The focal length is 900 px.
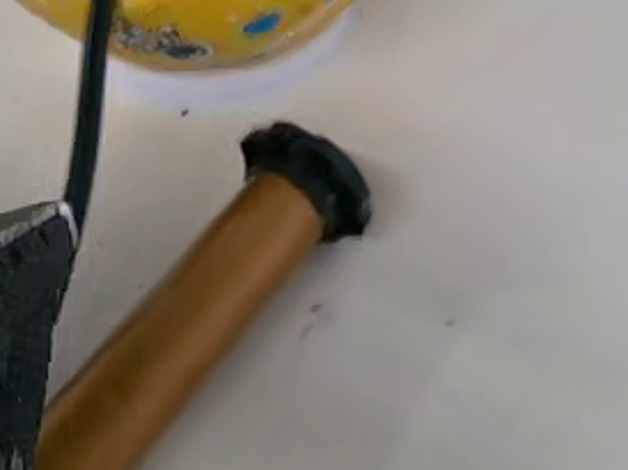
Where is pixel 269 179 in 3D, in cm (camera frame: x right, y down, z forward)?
(-1.4, -1.7, 26.9)

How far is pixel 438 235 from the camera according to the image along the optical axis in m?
0.295

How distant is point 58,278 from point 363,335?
0.600 feet

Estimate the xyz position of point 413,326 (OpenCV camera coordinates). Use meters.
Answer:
(0.030, 0.027, 0.275)

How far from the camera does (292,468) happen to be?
0.251m

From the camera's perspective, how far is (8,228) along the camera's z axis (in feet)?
0.287

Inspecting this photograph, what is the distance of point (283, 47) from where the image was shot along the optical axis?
0.309 meters

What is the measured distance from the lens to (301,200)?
0.269m

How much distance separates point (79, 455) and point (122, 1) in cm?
13.1

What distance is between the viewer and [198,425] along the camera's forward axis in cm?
26.0

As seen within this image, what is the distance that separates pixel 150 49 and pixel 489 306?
0.135 metres

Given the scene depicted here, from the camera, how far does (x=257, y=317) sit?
0.280 m

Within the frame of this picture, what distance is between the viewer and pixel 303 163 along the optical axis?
270 millimetres

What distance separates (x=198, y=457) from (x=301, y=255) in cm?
6.5

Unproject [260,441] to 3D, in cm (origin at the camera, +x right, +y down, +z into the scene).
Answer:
(-1.5, 5.7, 25.6)

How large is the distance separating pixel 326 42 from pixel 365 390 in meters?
0.139

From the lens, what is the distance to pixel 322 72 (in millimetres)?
343
